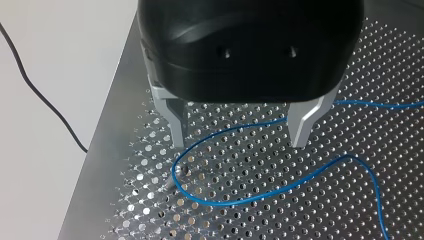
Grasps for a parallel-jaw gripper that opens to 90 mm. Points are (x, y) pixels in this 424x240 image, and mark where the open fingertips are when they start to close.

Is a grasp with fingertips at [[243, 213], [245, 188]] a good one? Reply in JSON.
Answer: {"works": true}

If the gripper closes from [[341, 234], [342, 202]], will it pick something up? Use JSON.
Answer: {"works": false, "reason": "misses"}

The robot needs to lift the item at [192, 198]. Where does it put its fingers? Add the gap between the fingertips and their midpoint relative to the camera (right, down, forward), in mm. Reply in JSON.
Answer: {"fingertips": [[258, 209], [261, 184]], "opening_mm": 36, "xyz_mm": [62, 94, 424]}

